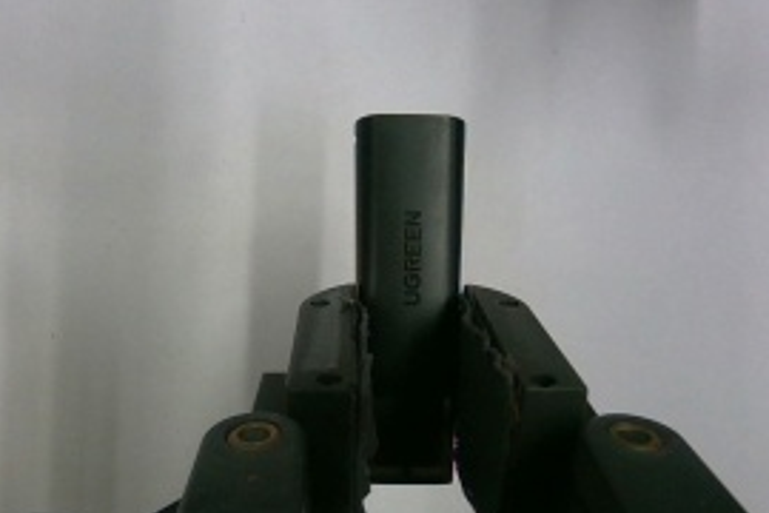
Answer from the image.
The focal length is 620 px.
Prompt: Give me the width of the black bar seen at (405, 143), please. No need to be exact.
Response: 14 mm

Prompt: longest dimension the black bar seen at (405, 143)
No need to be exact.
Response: 52 mm

